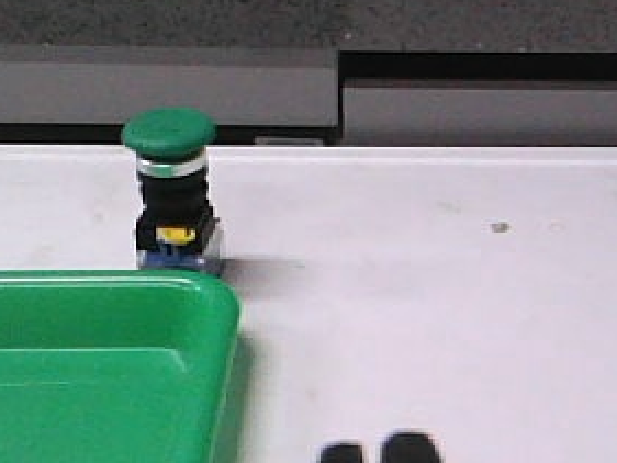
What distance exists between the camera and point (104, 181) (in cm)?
57.8

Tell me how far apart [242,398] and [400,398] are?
60mm

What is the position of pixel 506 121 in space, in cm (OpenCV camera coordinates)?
(11.2, -6.2, 60.6)

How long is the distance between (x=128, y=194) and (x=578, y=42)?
247 mm

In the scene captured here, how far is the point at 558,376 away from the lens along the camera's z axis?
1.369ft

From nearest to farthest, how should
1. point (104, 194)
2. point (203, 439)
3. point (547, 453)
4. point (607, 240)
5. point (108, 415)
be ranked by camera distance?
point (203, 439) → point (547, 453) → point (108, 415) → point (607, 240) → point (104, 194)

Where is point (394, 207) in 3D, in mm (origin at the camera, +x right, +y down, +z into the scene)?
(43, -12, 542)

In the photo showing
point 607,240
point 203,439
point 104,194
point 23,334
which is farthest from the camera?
point 104,194

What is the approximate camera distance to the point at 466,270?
487 millimetres

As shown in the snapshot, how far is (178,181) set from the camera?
44.9 cm

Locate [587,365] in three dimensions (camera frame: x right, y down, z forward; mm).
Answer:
(110, 53, 422)

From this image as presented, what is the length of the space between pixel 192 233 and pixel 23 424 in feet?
0.344

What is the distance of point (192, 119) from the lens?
1.485 ft

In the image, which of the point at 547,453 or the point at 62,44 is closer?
the point at 547,453

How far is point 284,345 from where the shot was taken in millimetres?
441

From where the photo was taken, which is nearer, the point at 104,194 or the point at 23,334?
the point at 23,334

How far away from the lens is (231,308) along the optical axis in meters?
0.419

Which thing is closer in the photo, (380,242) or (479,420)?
(479,420)

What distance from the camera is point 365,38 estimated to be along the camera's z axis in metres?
0.569

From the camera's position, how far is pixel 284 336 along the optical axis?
0.447m

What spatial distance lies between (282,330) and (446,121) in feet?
0.688

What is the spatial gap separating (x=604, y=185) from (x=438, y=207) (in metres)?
0.091

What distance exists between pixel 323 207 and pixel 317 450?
184mm
